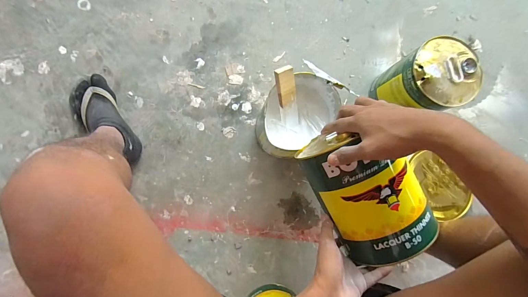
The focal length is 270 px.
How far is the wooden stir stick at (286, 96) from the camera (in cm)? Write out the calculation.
Edge pixels: (282, 66), (291, 127)
Physical span: about 13.1 cm
Span in the image = sqrt((291 - 282)^2 + (127 - 66)^2) = 62 px
Depth = focal length * physical span / span in the image = 270 * 13.1 / 62 = 57.0 cm
